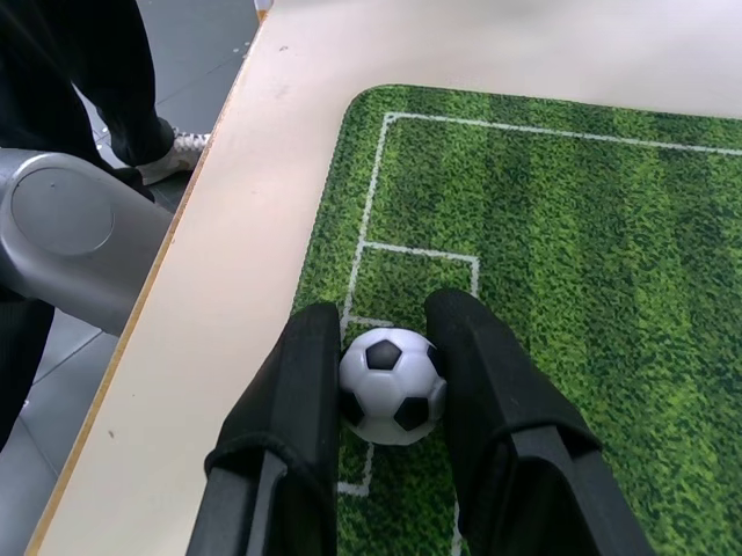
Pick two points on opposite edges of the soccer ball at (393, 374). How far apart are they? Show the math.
Actual size ≈ 2.0 cm
Endpoints: (393, 328), (393, 445)
Apparent size = 445 - 328 = 117 px
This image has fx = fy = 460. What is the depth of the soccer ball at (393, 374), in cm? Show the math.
Depth = focal length * actual size / apparent size = 460 * 2.0 / 117 = 7.9 cm
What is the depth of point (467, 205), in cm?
12.3
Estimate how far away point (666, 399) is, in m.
0.099
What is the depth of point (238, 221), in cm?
12.3
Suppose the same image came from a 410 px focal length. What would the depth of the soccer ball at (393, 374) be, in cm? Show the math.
Depth = focal length * actual size / apparent size = 410 * 2.0 / 117 = 7.0 cm
